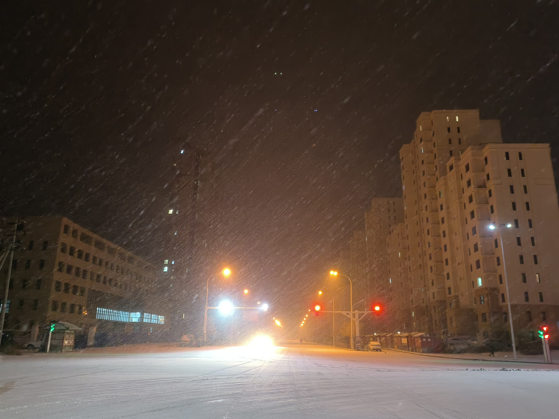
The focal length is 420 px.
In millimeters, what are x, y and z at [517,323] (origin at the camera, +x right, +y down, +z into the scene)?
(28242, 13526, 50566)

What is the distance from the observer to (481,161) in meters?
60.2

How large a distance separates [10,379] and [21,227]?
4827 cm

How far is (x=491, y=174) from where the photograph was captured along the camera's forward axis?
57.6 meters

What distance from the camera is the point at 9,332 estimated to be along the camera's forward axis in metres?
51.0

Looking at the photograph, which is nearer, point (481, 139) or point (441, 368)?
point (441, 368)

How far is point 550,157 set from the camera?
57.8 metres

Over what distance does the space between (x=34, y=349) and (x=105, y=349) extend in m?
5.99

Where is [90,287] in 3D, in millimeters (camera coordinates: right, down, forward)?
(-31778, 13204, 70512)

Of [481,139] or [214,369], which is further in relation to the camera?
[481,139]

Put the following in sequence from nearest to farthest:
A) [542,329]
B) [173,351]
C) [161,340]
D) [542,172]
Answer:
[542,329] → [173,351] → [542,172] → [161,340]

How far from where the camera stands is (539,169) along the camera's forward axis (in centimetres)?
5723

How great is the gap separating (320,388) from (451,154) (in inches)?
2684

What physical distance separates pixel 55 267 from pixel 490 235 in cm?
6025

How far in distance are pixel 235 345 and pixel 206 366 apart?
136 ft

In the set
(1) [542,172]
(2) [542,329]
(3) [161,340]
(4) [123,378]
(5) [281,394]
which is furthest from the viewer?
(3) [161,340]

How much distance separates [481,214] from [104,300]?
6382 centimetres

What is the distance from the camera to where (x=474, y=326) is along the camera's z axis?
5706 cm

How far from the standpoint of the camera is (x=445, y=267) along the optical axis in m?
67.7

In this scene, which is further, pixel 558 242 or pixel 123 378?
pixel 558 242

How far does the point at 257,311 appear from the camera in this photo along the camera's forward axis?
5950 centimetres

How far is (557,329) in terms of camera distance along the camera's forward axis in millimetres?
49477

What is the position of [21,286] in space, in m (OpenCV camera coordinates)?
(-36.11, 10.87, 58.55)
